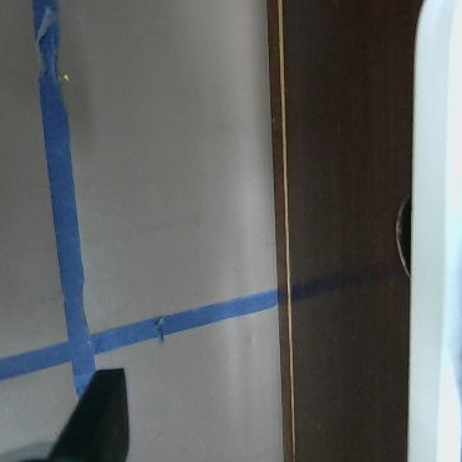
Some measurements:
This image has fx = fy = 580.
The gripper is lined up with the pale bar handle at (443, 219) once it moves 32 mm right and 49 mm up.
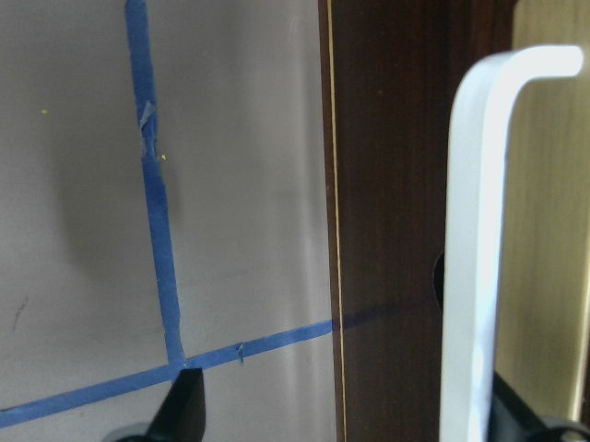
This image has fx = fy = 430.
The gripper is lined up with the white drawer handle at (471, 238) once it moves 35 mm right and 58 mm up.
